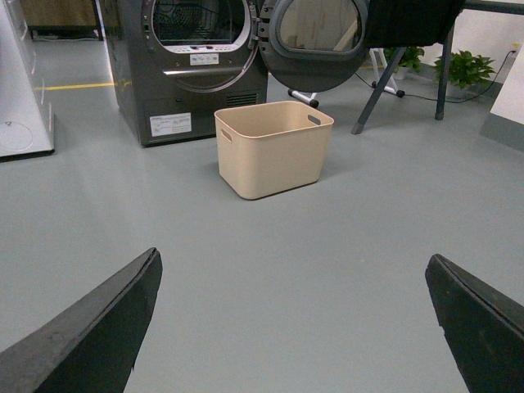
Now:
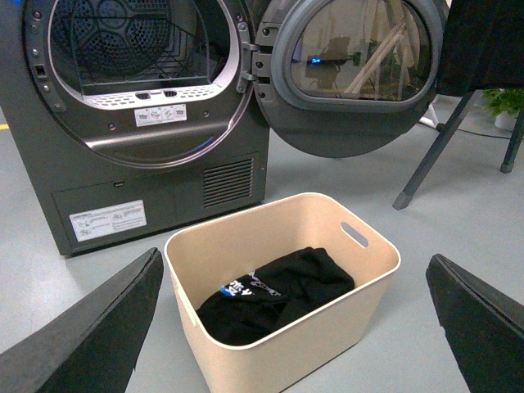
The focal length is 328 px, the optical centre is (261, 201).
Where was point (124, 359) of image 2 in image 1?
on the gripper
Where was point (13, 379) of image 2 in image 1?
on the gripper
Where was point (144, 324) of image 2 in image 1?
on the gripper
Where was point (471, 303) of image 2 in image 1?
on the gripper
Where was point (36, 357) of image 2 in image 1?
on the gripper
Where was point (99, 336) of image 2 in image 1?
on the gripper
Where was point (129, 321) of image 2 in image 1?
on the gripper
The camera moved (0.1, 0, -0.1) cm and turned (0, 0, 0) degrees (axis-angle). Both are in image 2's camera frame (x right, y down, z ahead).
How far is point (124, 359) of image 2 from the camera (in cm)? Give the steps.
Match in image 1: it moves with the camera, so can't triangulate
Estimated depth ≈ 8.1 cm
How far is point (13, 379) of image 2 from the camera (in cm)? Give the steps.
Match in image 1: it moves with the camera, so can't triangulate
Estimated depth ≈ 5.5 cm
